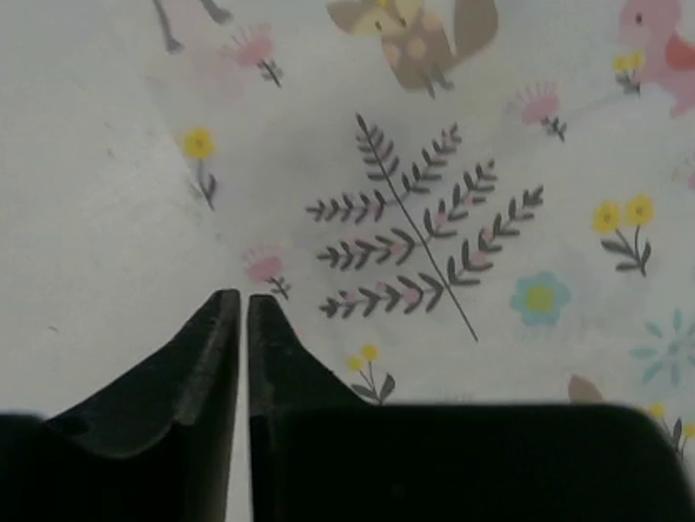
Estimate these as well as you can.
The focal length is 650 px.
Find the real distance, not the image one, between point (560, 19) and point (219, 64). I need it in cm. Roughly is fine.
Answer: about 15 cm
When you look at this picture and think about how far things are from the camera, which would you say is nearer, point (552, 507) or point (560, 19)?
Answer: point (552, 507)
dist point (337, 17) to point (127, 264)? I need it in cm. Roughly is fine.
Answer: about 15 cm
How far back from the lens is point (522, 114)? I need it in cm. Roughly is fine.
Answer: about 30 cm
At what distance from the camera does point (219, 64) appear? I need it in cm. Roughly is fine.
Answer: about 28 cm
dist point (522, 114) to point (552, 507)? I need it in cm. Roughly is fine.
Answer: about 28 cm
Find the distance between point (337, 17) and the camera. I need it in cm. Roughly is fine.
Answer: about 28 cm
